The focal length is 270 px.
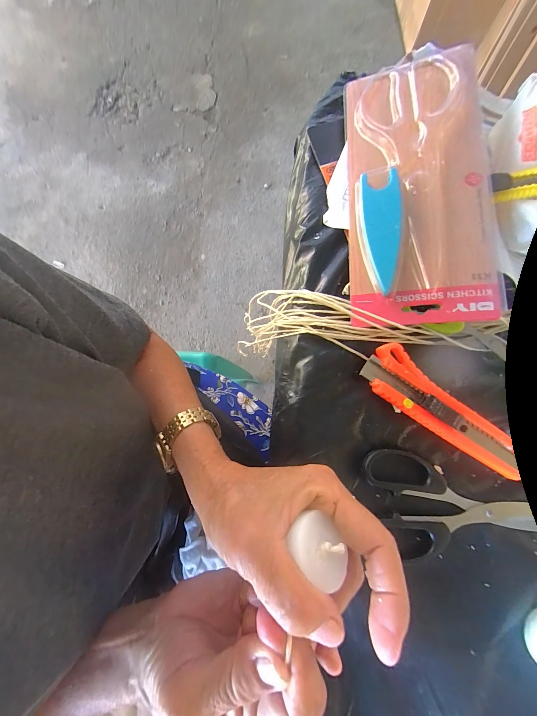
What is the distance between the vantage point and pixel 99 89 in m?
1.34

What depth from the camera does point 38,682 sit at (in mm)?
157

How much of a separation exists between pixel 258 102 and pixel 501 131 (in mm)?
1192

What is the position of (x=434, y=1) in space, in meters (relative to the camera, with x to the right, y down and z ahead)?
(0.694, -1.494, 1.140)

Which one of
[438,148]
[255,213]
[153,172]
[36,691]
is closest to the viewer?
[36,691]

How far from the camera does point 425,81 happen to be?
0.24 m

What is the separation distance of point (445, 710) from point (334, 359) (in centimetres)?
23.9

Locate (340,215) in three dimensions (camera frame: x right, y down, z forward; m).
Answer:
(0.066, -0.130, 0.247)

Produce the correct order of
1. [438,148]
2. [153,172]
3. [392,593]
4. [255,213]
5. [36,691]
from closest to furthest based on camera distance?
[392,593], [36,691], [438,148], [255,213], [153,172]

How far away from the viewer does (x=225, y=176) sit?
108.4 cm

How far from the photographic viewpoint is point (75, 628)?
17.7 centimetres

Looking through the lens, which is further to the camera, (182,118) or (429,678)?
(182,118)

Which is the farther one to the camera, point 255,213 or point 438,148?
point 255,213

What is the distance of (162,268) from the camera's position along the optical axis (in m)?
1.05

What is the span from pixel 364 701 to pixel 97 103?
2.10 m

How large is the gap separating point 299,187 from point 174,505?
1.198 ft

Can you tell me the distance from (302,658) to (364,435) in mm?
134

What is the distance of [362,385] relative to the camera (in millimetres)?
222

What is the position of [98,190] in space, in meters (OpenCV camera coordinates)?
(-0.731, -0.719, 1.167)

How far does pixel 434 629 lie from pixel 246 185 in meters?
1.26

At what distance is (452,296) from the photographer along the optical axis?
0.21m

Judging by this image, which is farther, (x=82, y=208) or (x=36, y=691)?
(x=82, y=208)

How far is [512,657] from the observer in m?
0.18
